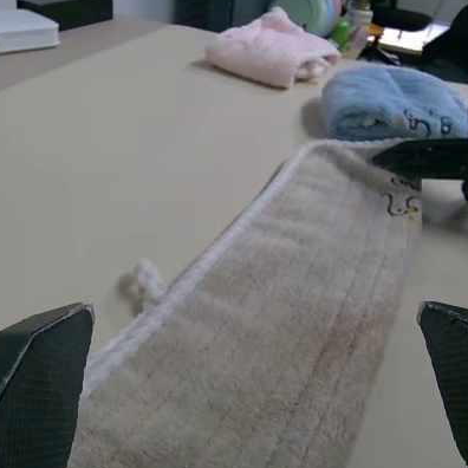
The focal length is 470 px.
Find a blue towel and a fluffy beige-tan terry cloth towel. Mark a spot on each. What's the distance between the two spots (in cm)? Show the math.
Blue towel: pixel (372, 102), depth ~ 41.4 cm
Fluffy beige-tan terry cloth towel: pixel (222, 405), depth ~ 19.0 cm
Difference across the image ~ 25.2 cm
Depth difference = 41.4 - 19.0 = 22.4 cm
Total distance = sqrt(difference across the image**2 + depth difference**2) = sqrt(25.2**2 + 22.4**2) = 33.7 cm
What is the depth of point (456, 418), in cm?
8.8
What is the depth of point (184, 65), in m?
0.59
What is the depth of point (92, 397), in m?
0.19
